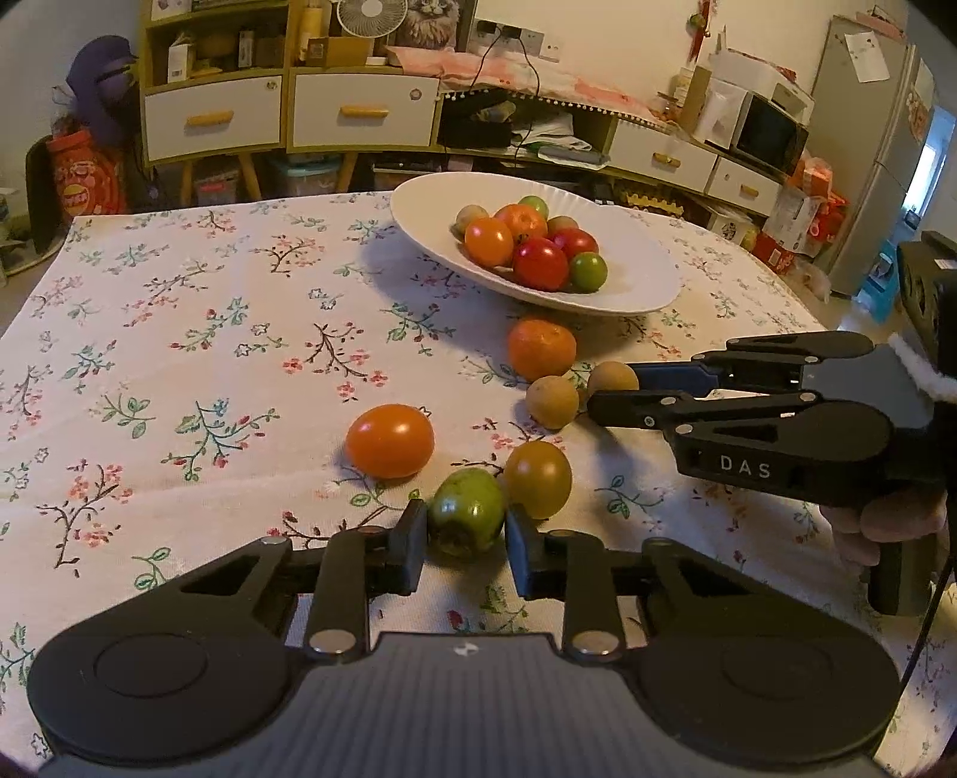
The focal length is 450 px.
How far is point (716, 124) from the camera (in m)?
1.152
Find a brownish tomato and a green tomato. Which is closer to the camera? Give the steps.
Brownish tomato: at (538, 479), depth: about 17.0 cm
Green tomato: at (466, 516), depth: about 14.4 cm
Comparison: 14.4 < 17.0
Closer to the camera: green tomato
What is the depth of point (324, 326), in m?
0.241
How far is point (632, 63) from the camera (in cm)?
115.1
